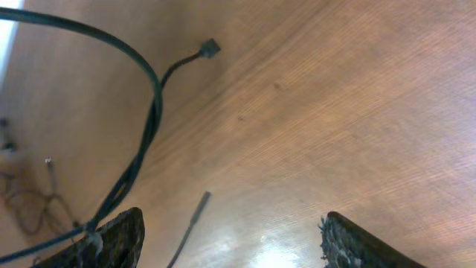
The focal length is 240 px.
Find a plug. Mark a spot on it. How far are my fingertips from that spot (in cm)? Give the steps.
Where the fingertips would meet: at (235, 222), depth ≈ 9.5 cm
Plug: at (210, 48), depth ≈ 29.6 cm
Forward = object depth - fingertip depth = 29.6 - 9.5 = 20.1 cm
Right of the fingertips ≈ -3.1 cm
Down from the fingertips ≈ -13.9 cm
Total distance = √(forward² + right² + down²) = √(20.1² + (-3.1)² + (-13.9)²) = 24.6 cm
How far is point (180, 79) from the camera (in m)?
0.33
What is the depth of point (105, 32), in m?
0.38
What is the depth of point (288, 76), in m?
0.26
